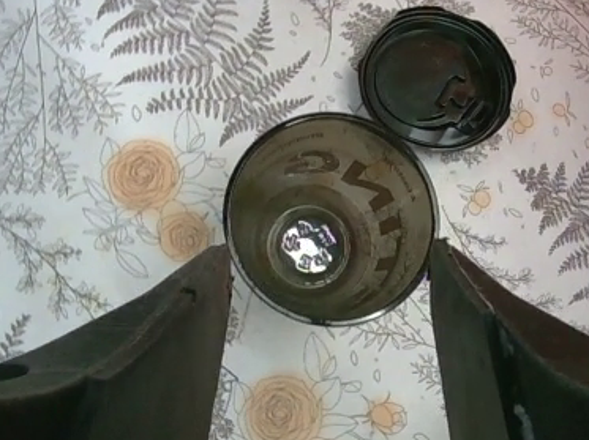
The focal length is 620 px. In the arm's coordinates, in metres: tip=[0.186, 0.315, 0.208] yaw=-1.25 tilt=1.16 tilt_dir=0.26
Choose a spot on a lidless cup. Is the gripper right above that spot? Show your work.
Lidless cup: at (329, 220)
Where the gripper would land: (296, 302)
Gap right in the image ≈ 0.024 m
Gap up in the image ≈ 0.052 m
Image right, in the arm's axes = (cos(yaw), sin(yaw)) = (cos(-1.25), sin(-1.25)) = (0.315, -0.949)
Image up, in the arm's axes = (-sin(yaw), cos(yaw)) = (0.949, 0.315)
Move = gap right × image right + gap up × image up = 0.024 × (0.315, -0.949) + 0.052 × (0.949, 0.315) = (0.057, -0.006) m
Target = tip + move = (0.186, 0.315) + (0.057, -0.006) = (0.243, 0.309) m
Length of the move = √(0.057² + (-0.006)²) = 0.057 m
Lined up (within 0.02 m)? 0.057 ≥ 0.02, so no
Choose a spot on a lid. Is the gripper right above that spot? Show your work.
Lid: at (438, 74)
Where the gripper would land: (296, 302)
Gap right in the image ≈ 0.088 m
Gap up in the image ≈ 0.142 m
Image right, in the arm's axes = (cos(yaw), sin(yaw)) = (cos(-1.25), sin(-1.25)) = (0.315, -0.949)
Image up, in the arm's axes = (-sin(yaw), cos(yaw)) = (0.949, 0.315)
Move = gap right × image right + gap up × image up = 0.088 × (0.315, -0.949) + 0.142 × (0.949, 0.315) = (0.162, -0.039) m
Target = tip + move = (0.186, 0.315) + (0.162, -0.039) = (0.348, 0.276) m
Length of the move = √(0.162² + (-0.039)²) = 0.167 m
Lined up (within 0.02 m)? 0.167 ≥ 0.02, so no
